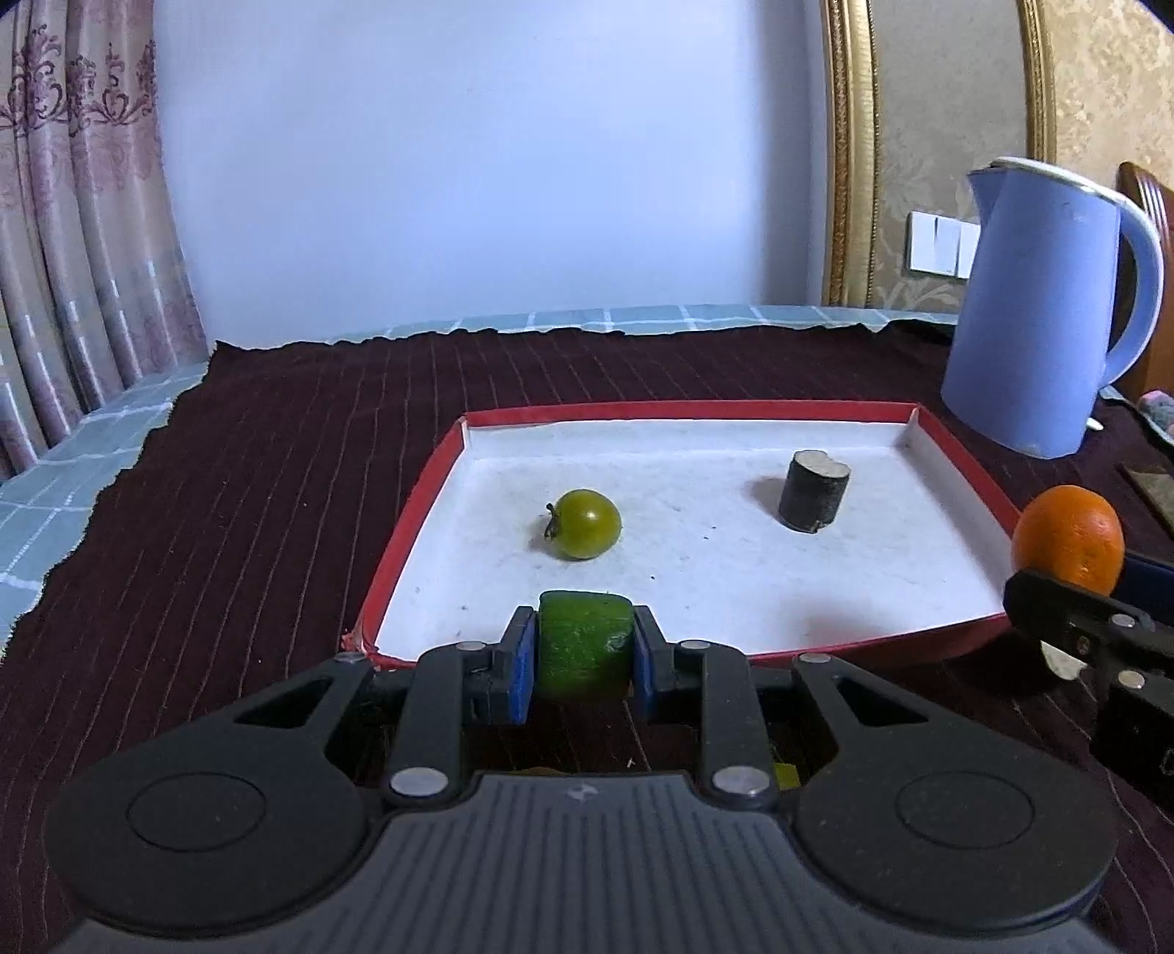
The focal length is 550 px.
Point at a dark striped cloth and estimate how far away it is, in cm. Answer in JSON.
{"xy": [221, 568], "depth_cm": 27.9}
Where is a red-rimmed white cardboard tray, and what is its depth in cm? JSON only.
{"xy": [902, 581], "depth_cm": 24.3}
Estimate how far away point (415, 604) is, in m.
0.244
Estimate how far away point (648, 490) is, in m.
0.320
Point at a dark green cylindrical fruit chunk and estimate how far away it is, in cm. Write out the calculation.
Location: (585, 630)
Edge pixels: (582, 699), (587, 592)
Apparent span = √((587 - 582)² + (699 - 592)²) = 107 px
True span ≈ 2.8 cm
Depth = focal length × true span / apparent span = 550 × 2.8 / 107 = 14.4 cm
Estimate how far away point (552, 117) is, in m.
0.699
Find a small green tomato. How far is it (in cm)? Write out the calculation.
Location: (585, 525)
Edge pixels: (552, 542), (614, 504)
Apparent span = √((614 - 552)² + (542 - 504)²) = 73 px
True span ≈ 3.5 cm
Depth = focal length × true span / apparent span = 550 × 3.5 / 73 = 26.4 cm
